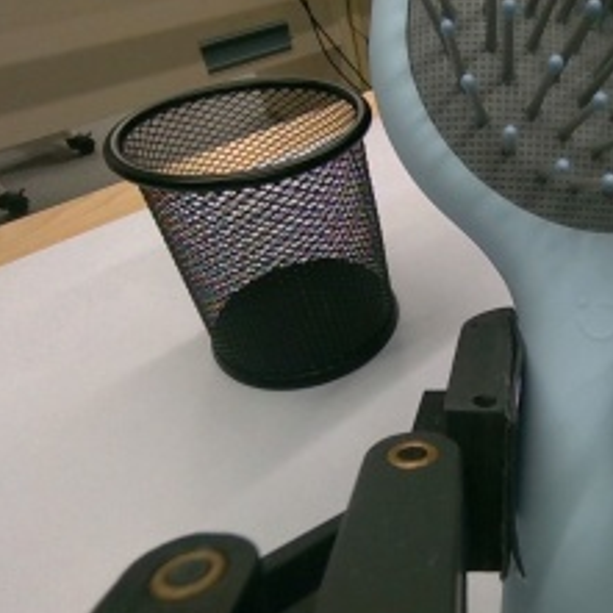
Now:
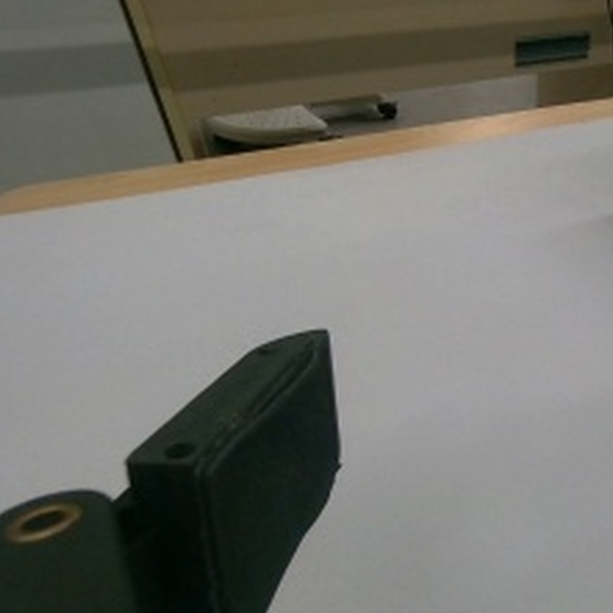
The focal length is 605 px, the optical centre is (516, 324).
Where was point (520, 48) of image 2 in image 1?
[207, 53]
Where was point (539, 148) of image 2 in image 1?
[117, 248]
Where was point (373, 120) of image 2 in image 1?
[66, 159]
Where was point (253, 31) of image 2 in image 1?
out of view
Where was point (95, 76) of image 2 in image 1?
out of view
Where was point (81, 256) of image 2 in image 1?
out of view
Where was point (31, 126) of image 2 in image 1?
out of view
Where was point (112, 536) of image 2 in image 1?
on the gripper
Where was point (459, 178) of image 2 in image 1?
out of view
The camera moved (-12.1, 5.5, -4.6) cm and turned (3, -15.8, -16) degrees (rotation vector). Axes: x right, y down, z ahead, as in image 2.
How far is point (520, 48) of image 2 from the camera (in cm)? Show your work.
In image 1: (207, 53)
Lens distortion: small
Corrected for the turn = (207, 53) rotated by (-3, 15.8, 16) degrees = (469, 64)
Parallax in x = 469 - 520 = -51 px
Pixels from centre = 469 - 516 = -47 px
Depth = (focal length * move right - pixels from centre * move ahead) / parallax = (605 * (-12.1) - (-47) * (-4.6)) / (-51) = (-7320.5 - 216.2) / (-51) = -7536.7 / (-51) = 147.8 cm
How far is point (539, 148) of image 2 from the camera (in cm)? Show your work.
In image 1: (117, 248)
Lens distortion: small
Corrected for the turn = (117, 248) rotated by (-3, 15.8, 16) degrees = (351, 215)
Parallax in x = 351 - 539 = -188 px
Pixels from centre = 351 - 516 = -165 px
Depth = (focal length * move right - pixels from centre * move ahead) / parallax = (605 * (-12.1) - (-165) * (-4.6)) / (-188) = (-7320.5 - 759) / (-188) = -8079.5 / (-188) = 43.0 cm
